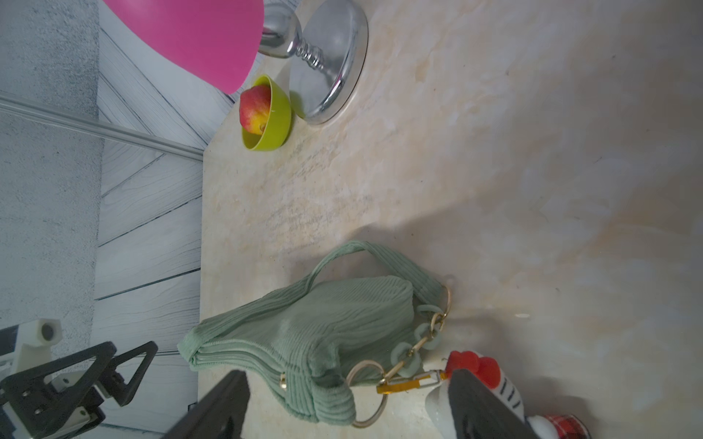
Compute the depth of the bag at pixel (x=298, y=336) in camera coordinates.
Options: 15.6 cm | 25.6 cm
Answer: 15.6 cm
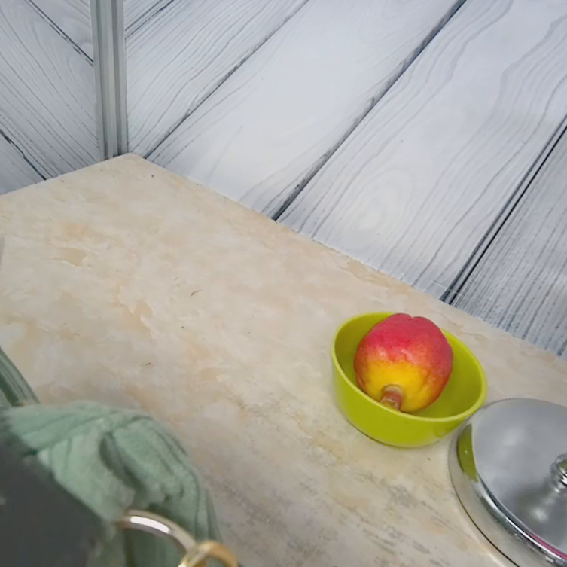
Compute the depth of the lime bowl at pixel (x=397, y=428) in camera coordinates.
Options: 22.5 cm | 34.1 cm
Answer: 34.1 cm
